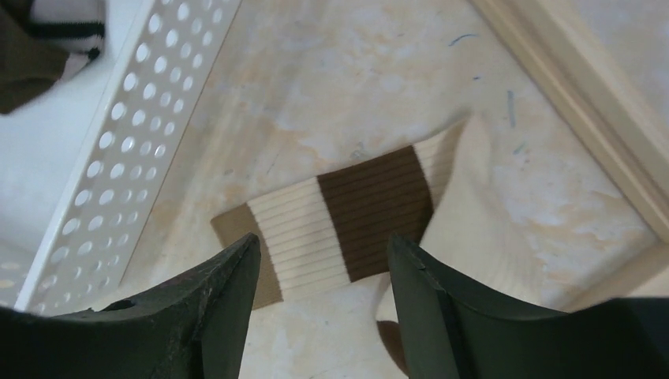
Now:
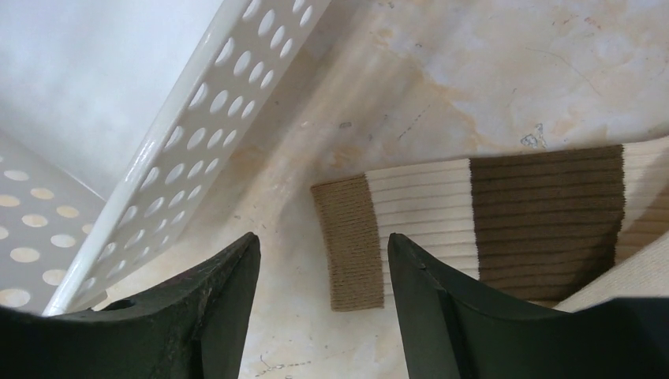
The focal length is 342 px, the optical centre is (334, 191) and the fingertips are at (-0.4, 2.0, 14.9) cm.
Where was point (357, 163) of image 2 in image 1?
[242, 196]
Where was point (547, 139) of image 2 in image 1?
[368, 151]
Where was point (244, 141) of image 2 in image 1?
[159, 197]
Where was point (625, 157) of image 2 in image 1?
[417, 152]
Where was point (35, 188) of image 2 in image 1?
out of view
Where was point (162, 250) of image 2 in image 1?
[106, 291]
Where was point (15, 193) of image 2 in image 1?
out of view
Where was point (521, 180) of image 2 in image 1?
[355, 183]
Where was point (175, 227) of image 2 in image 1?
[114, 270]
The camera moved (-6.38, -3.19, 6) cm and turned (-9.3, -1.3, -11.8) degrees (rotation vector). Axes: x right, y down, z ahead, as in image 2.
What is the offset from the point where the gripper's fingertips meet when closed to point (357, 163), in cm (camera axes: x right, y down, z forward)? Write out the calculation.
In image 1: (242, 196)
Lens distortion: small
Corrected for the turn = (242, 196) rotated by (9.3, 1.3, 11.8) degrees = (256, 122)
Shift in x = 256 - 357 = -101 px
Pixels from centre = 256 - 334 = -78 px
Depth = (focal length * move right - pixels from centre * move ahead) / shift = (342 * (-6.38) - (-78) * 6) / (-101) = (-2181.96 - (-468)) / (-101) = -1713.96 / (-101) = 17.0 cm
Right of the camera = (x - centre x) * depth / focal length = (357 - 334) * 17.0 / 342 = 1.1 cm
Down from the camera = (y - centre y) * depth / focal length = (163 - 191) * 17.0 / 342 = -1.4 cm
From the fingertips = (right, down, depth) - fingertips = (1.1, -1.4, 17.0) - (-0.4, 2.0, 14.9) = (1.5, -3.4, 2.1) cm
If I closed now, would that point be between the fingertips? no
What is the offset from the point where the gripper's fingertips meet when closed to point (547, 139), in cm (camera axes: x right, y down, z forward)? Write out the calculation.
In image 1: (368, 151)
Lens distortion: small
Corrected for the turn = (368, 151) rotated by (9.3, 1.3, 11.8) degrees = (391, 102)
Shift in x = 391 - 547 = -156 px
Pixels from centre = 391 - 334 = 57 px
Depth = (focal length * move right - pixels from centre * move ahead) / shift = (342 * (-6.38) - 57 * 6) / (-156) = (-2181.96 - 342) / (-156) = -2523.96 / (-156) = 16.2 cm
Right of the camera = (x - centre x) * depth / focal length = (547 - 334) * 16.2 / 342 = 10.1 cm
Down from the camera = (y - centre y) * depth / focal length = (139 - 191) * 16.2 / 342 = -2.5 cm
From the fingertips = (right, down, depth) - fingertips = (10.1, -2.5, 16.2) - (-0.4, 2.0, 14.9) = (10.5, -4.5, 1.3) cm
If I closed now, would that point be between the fingertips? no
